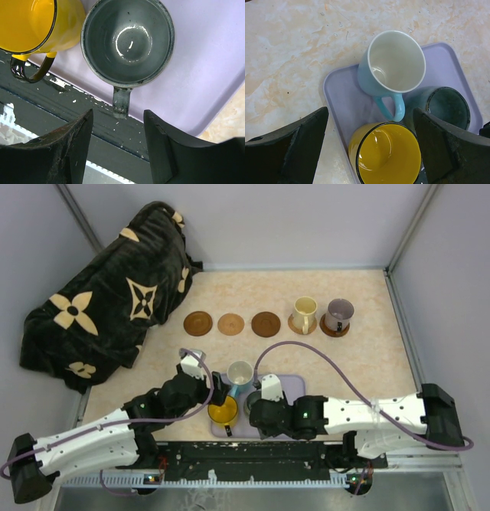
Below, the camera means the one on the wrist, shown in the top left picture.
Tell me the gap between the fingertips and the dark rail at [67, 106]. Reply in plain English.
The distance from the fingertips to the dark rail at [67, 106] is 0.130 m.
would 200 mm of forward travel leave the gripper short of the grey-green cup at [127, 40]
no
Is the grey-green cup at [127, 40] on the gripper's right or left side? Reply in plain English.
In the photo, the grey-green cup at [127, 40] is found to the right of the gripper.
